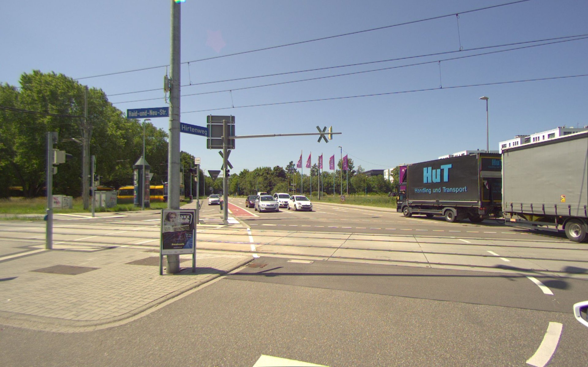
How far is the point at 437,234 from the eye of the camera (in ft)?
39.2

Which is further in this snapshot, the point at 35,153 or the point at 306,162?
the point at 306,162

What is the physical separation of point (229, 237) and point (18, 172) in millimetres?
62329

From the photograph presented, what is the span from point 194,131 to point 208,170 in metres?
13.4

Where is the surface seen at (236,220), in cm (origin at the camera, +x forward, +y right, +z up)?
(1721, -340, -189)

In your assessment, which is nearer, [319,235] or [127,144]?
[319,235]

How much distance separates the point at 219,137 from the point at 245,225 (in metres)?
7.33

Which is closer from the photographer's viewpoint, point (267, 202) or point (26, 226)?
point (26, 226)

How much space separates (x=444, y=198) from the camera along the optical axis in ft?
60.1

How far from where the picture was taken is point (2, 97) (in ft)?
129

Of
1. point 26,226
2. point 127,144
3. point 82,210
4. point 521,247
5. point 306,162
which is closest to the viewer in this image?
point 521,247

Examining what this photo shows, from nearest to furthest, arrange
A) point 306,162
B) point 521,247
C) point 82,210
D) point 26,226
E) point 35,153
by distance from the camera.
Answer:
1. point 521,247
2. point 26,226
3. point 82,210
4. point 35,153
5. point 306,162

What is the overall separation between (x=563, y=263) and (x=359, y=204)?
30.6 m

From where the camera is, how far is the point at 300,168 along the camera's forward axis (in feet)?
250

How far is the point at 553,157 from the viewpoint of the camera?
11.4m

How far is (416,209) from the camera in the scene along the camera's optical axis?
2096 centimetres

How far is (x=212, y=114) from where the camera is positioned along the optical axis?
1977 centimetres

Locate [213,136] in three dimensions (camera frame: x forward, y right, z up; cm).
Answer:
(1968, -539, 308)

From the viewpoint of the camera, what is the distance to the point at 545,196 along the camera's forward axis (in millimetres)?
11729

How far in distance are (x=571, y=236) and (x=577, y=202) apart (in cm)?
147

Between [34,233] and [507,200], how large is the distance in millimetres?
20472

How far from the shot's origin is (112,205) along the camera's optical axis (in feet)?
90.7

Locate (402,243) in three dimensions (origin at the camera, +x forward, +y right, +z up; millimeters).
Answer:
(9766, 3437, -1808)
